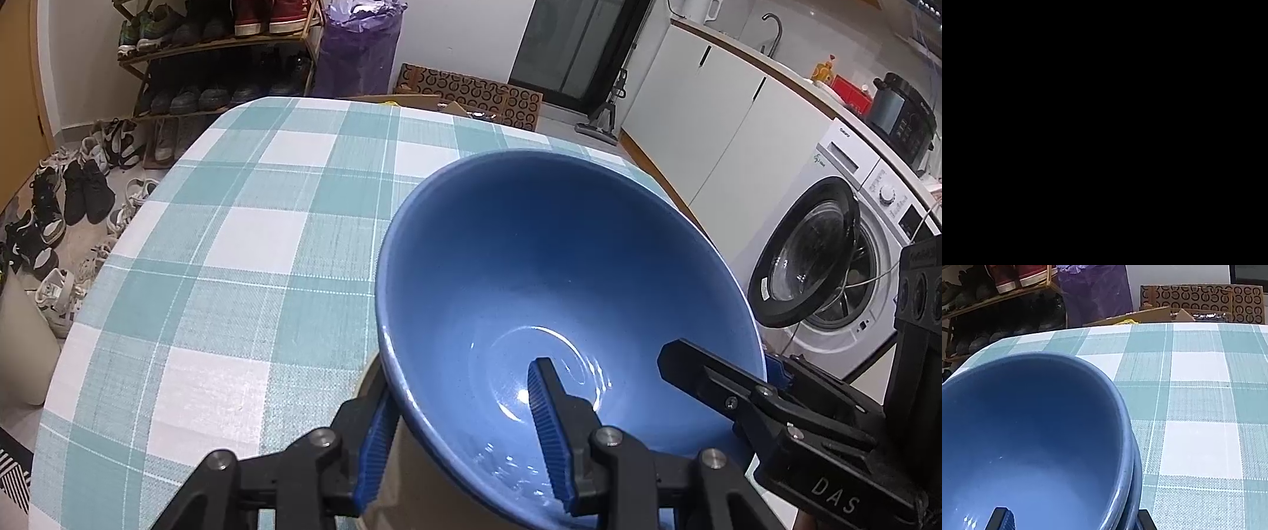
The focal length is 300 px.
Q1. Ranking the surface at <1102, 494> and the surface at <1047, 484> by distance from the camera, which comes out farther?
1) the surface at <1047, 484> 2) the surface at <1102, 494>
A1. 1

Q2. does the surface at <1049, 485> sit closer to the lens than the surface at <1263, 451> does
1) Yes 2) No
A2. 1

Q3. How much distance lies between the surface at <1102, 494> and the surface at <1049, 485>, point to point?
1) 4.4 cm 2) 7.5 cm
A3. 1

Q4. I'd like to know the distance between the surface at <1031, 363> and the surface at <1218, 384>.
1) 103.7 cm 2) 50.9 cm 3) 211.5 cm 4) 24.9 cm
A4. 4

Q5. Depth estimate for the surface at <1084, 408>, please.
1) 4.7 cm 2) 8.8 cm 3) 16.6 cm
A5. 3

